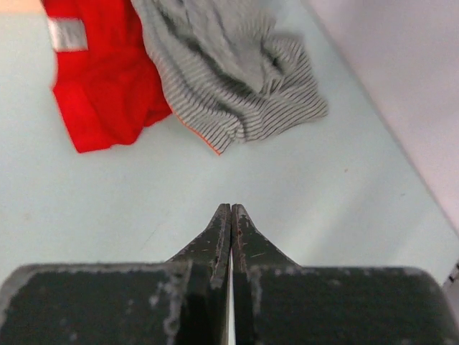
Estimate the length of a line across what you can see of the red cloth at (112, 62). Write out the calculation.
Physical span ≈ 10.0 cm
Endpoints: (55, 82), (145, 52)
Span in pixels = √((145 − 55)² + (82 − 52)²) = 95 px
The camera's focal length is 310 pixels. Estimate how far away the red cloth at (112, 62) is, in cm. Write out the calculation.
Distance from the camera = focal length × physical span ÷ span in pixels = 310 × 10.0 ÷ 95 = 32.6 cm
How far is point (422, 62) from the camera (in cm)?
38.1
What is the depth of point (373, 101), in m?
0.490
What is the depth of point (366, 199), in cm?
49.0
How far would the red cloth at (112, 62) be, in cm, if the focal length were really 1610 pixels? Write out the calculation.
Distance from the camera = focal length × physical span ÷ span in pixels = 1610 × 10.0 ÷ 95 = 169.5 cm
